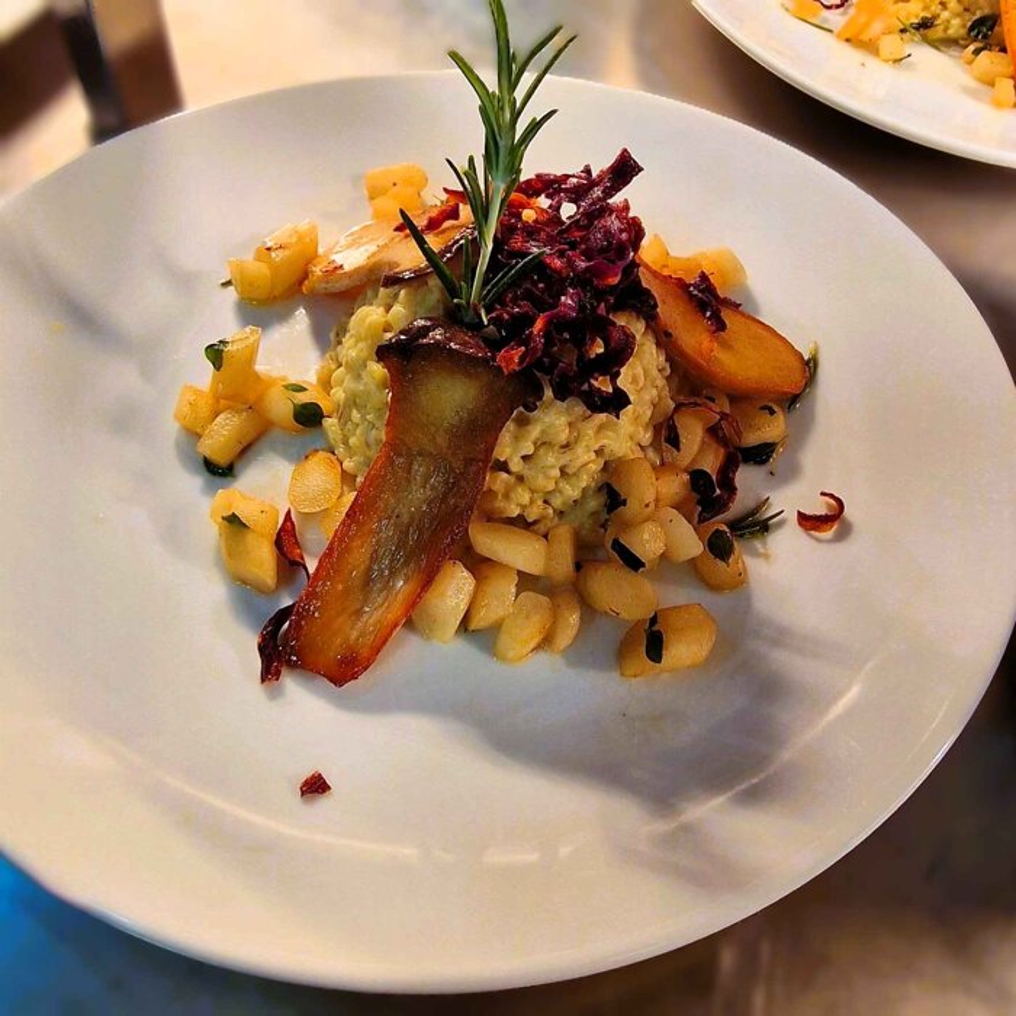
Q: For this image, is the camera closer to the diced salsify piece located at (668, 642) or not, when compared with the herb garnish located at (812, 376)? Return JSON.
A: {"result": true}
Q: How far is the golden roasted vegetable slice located at (404, 498) from me, looking through this camera in m? Return JSON.
A: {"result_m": 0.375}
Q: Now determine: the spot at pixel (224, 144) or the shredded red cabbage garnish located at (572, 283), which is farther from the camera? Return JSON.
A: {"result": "spot at pixel (224, 144)"}
Q: From the camera, how far is the yellow barley risotto located at (529, 441) in m? Return JSON.
A: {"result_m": 0.389}
Q: Compute the depth of the spot at pixel (607, 280) in camera coordinates. [m] Return JSON.
A: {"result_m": 0.380}
Q: Give the depth of the spot at pixel (768, 394) relative to the camera. [m] Return JSON.
A: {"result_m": 0.416}
